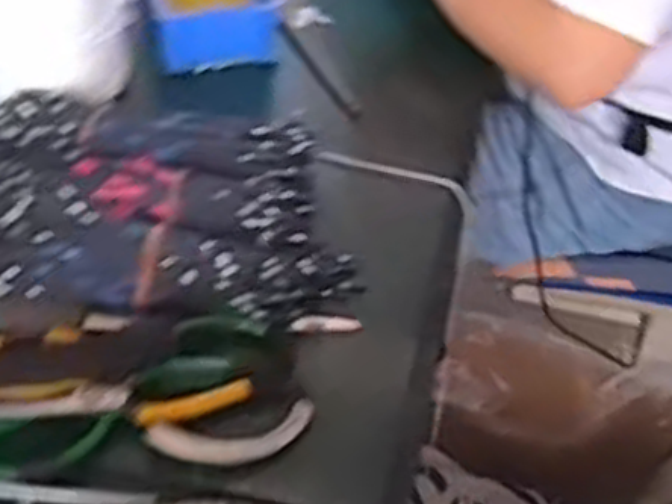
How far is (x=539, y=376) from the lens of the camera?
113.0 centimetres

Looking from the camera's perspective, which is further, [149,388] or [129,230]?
[129,230]

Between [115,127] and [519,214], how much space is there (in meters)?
0.500

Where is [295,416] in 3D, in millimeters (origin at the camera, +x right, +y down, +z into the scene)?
(-22, 94, 628)

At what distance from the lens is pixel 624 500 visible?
3.721 ft

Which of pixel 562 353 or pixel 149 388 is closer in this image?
pixel 149 388

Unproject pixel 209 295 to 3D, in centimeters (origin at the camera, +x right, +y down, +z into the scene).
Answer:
(-7.6, 2.7, 68.0)

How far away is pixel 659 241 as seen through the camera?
1.164 m

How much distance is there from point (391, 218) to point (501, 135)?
17.15 inches

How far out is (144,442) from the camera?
23.98 inches

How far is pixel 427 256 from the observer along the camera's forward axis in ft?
2.390

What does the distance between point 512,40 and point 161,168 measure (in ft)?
0.934

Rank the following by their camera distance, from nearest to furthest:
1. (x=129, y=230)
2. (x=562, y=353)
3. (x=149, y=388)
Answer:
1. (x=149, y=388)
2. (x=129, y=230)
3. (x=562, y=353)

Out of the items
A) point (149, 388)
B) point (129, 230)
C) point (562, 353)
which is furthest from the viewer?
point (562, 353)

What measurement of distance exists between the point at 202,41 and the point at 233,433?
14.87 inches

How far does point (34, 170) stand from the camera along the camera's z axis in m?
0.739

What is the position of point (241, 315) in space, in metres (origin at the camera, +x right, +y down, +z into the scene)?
(-0.057, 0.039, 0.676)

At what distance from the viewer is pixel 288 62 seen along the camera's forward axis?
91.1 centimetres

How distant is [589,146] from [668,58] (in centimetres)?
13.1

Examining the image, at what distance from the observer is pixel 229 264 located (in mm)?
682

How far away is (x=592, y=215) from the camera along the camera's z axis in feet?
3.717

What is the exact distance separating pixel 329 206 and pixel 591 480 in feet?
1.820
